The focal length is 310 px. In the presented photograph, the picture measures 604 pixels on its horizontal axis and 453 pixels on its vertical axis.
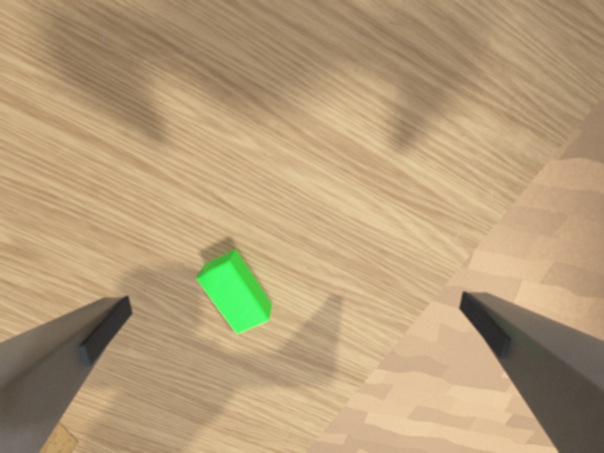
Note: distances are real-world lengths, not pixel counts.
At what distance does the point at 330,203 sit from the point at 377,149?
34 mm

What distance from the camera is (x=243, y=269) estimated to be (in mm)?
160

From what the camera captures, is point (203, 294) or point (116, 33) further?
point (203, 294)

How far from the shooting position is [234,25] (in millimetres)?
127

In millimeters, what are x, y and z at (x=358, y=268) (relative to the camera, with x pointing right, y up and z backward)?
(30, -23, -166)

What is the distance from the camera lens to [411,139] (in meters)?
0.14

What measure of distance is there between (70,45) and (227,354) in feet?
0.58

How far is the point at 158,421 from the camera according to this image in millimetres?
212

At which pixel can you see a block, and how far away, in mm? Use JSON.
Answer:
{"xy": [235, 292], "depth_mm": 155}

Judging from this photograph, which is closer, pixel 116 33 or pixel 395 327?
pixel 116 33

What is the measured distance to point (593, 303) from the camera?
173 millimetres

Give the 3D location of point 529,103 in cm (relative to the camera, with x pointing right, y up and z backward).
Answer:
(10.0, 5.4, -13.5)

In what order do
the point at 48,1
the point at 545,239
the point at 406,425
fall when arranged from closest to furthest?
the point at 48,1 < the point at 545,239 < the point at 406,425

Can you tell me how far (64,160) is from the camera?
0.489 ft

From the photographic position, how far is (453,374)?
19.4 centimetres

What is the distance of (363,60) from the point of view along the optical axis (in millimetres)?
131

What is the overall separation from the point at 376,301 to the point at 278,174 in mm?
90

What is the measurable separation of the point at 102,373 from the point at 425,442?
0.737 ft
